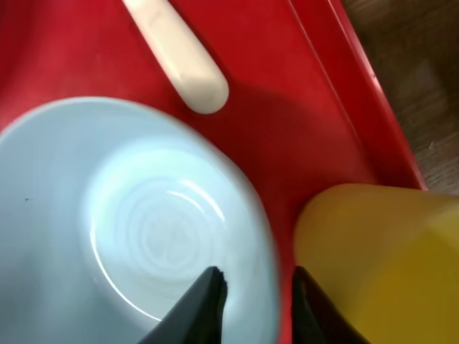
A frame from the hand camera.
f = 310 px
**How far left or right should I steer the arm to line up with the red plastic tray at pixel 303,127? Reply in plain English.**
2 centimeters right, approximately.

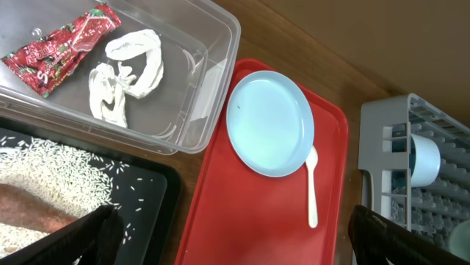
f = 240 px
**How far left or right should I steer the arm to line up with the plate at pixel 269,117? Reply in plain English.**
6 centimeters right, approximately.

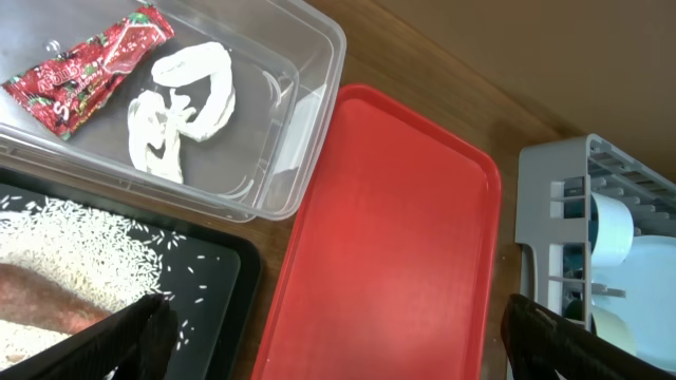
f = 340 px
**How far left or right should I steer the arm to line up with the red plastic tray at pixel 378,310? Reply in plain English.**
5 centimeters right, approximately.

